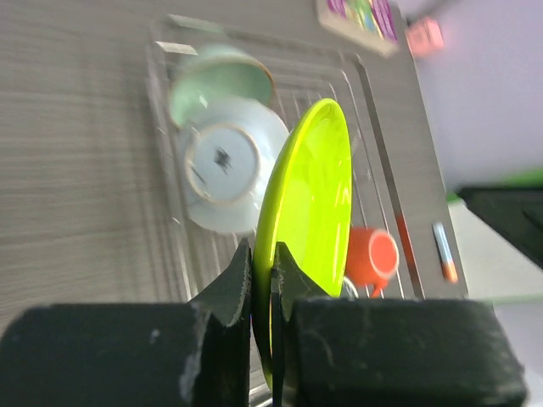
Pixel (347,55) is at a depth of 647 millimeters.
Pixel (237,134) has a depth from the camera of 337 millimeters.
Pixel (491,22) sits deeper in the scene than pixel (283,58), by 173 millimeters.
